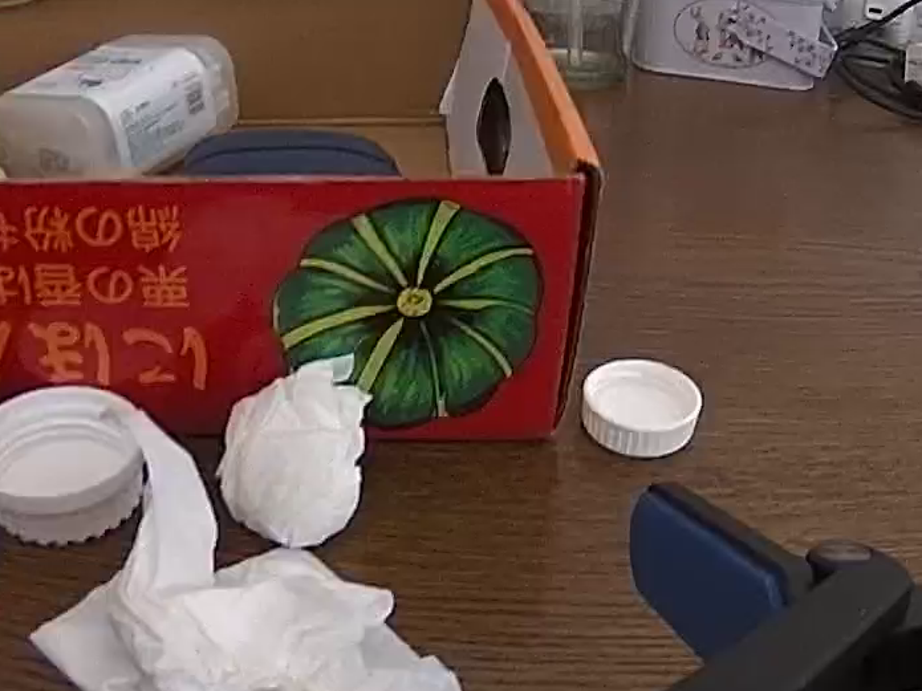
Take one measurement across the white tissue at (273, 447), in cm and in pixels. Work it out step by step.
True size ≈ 3.0 cm
Edges: (225, 444), (361, 455)
Apparent size = √((361 − 225)² + (455 − 444)²) = 136 px
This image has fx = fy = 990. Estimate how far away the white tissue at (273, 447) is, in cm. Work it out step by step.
Depth = focal length × true size ÷ apparent size = 990 × 3.0 ÷ 136 = 21.8 cm
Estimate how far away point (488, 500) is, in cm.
21.9
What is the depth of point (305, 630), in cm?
16.4
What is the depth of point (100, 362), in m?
0.230
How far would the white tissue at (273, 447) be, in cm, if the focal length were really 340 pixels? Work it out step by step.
Depth = focal length × true size ÷ apparent size = 340 × 3.0 ÷ 136 = 7.5 cm
